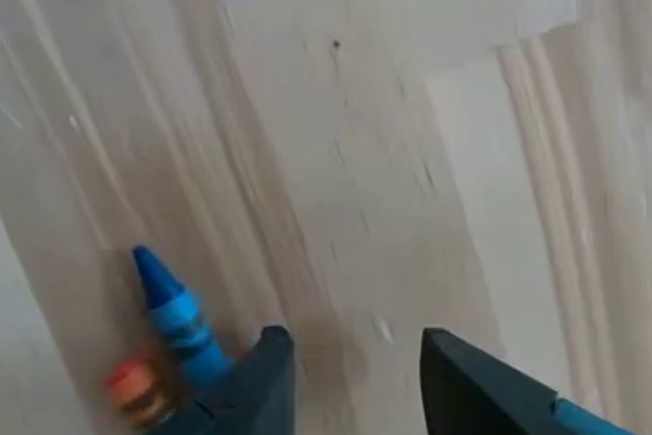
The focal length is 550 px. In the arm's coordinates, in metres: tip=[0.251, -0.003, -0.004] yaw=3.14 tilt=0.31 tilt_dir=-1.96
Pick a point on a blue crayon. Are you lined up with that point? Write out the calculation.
Blue crayon: at (174, 318)
Spot straight below the gripper: (358, 340)
Gap right in the picture ≈ -0.038 m
Gap up in the picture ≈ 0.007 m
Picture right, in the arm's axes = (cos(yaw), sin(yaw)) = (cos(3.14), sin(3.14)) = (-1.000, 0.002)
Picture up, in the arm's axes = (-sin(yaw), cos(yaw)) = (-0.002, -1.000)
Move = gap right · picture right + gap up · picture up = -0.038 · (-1.000, 0.002) + 0.007 · (-0.002, -1.000) = (0.038, -0.007) m
Goal = tip + move = (0.251, -0.003) + (0.038, -0.007) = (0.289, -0.010) m
Length of the move = √(0.038² + (-0.007)²) = 0.039 m
Lined up (within 0.02 m)? 0.039 ≥ 0.02, so no
